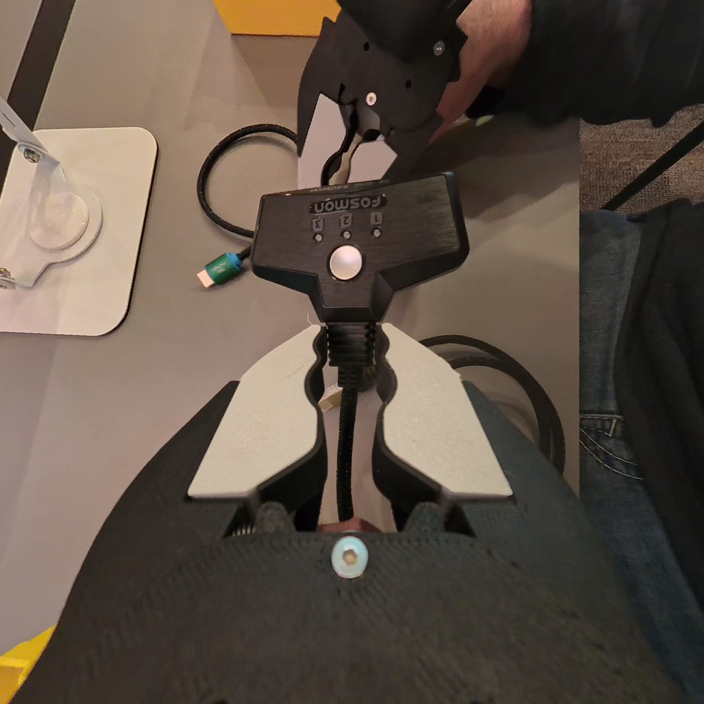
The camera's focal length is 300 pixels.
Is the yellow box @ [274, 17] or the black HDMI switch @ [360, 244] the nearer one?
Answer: black HDMI switch
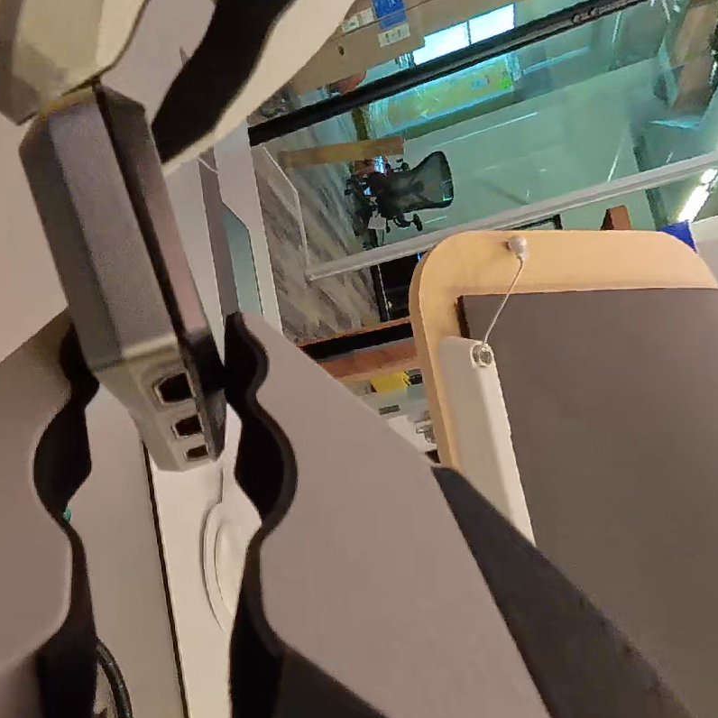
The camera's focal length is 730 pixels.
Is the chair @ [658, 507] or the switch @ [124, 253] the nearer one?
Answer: switch
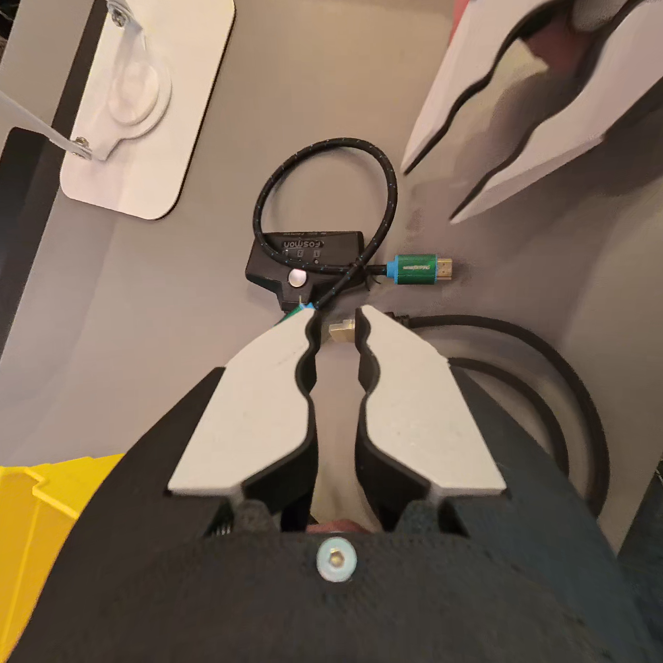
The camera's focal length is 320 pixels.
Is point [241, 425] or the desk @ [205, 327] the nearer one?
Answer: point [241, 425]
